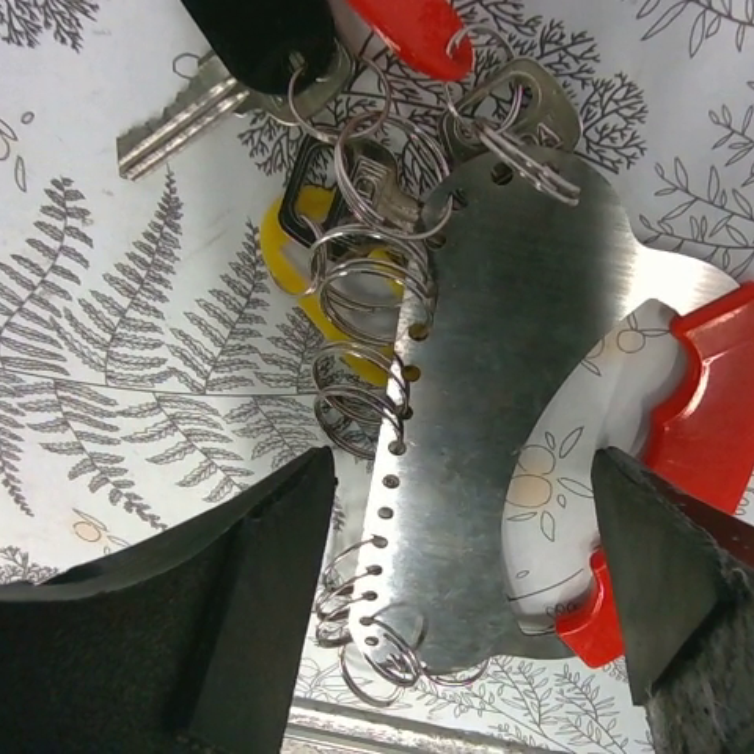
Looking down the gripper's axis, how far ahead of the tips is the red tag at [417, 32]? [centimetres] Leave out the unit.
2.8

How far must I translate sideways so my jaws align with the yellow tag at [292, 253]? [centimetres] Leave out the unit. Count right as positive.
-3.6

What is the depth gap between the gripper fingertips and the yellow tag at [292, 253], along the approach direction only? [centimetres] Leave out the unit.
2.1

The black-headed key at [266, 32]: how far in front of the fingers, along the direction the hand points? [centimetres] Leave out the unit.
3.2

Sighting down the gripper, is the red curved handle at [717, 412] within 2.9 cm of that line? Return a boolean.
False

Could you tell me how far to the left or right the black-headed key at [266, 32] is from the fingers? [centimetres] Leave out the unit. Count right as positive.
-3.4

Give the horizontal offset in the image from the fingertips to the red tag at [417, 32]. [centimetres] Leave out the unit. Count right as positive.
-0.8

